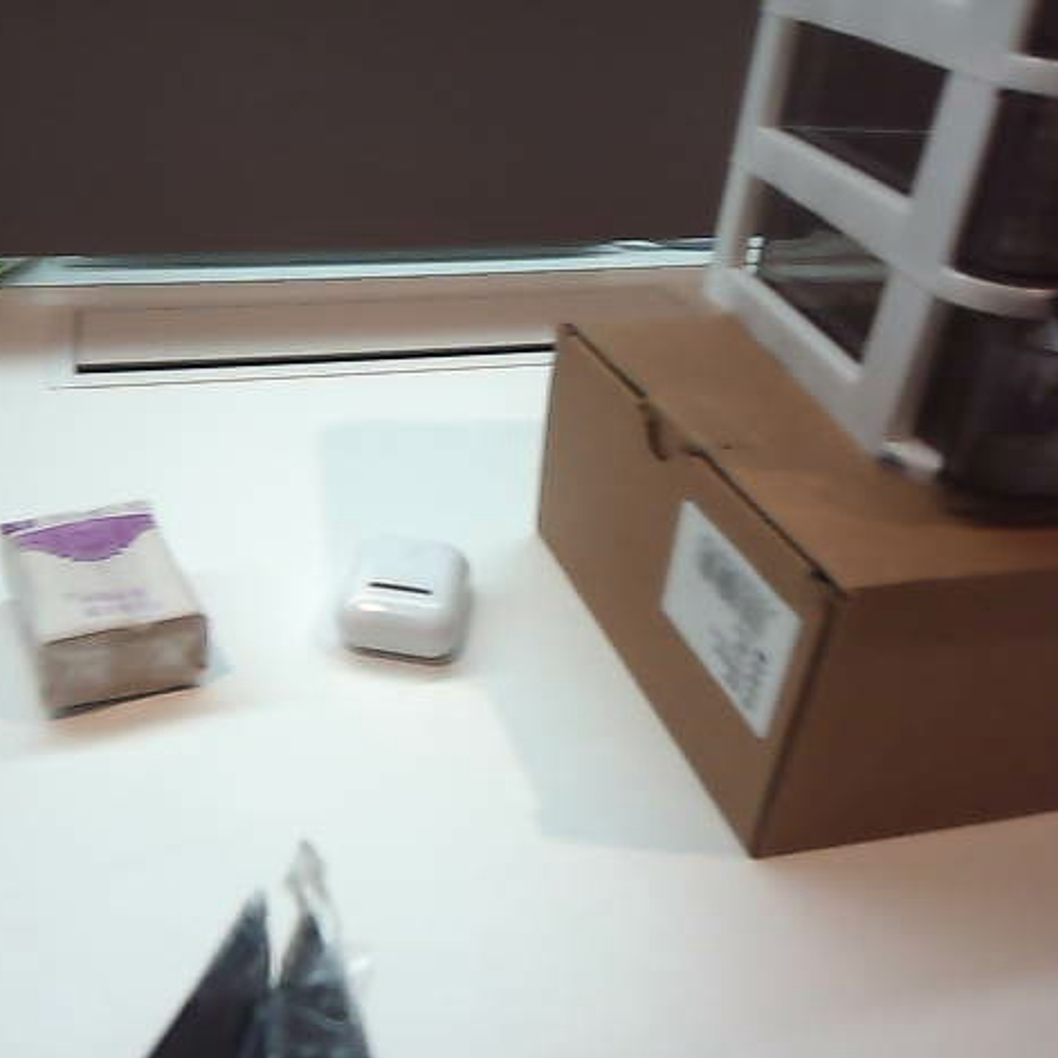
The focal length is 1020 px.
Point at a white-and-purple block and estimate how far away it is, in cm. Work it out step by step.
Position in the image: (97, 603)
Edges: (21, 623), (187, 585)
Apparent size = sqrt((187 - 21)**2 + (623 - 585)**2) = 170 px
Real size ~ 5.2 cm
Depth = focal length * real size / apparent size = 1020 * 5.2 / 170 = 31.2 cm
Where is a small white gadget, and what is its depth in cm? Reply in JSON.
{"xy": [405, 598], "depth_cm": 33.4}
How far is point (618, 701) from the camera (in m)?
0.33
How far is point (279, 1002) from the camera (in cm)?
8.5
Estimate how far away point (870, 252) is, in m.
0.31
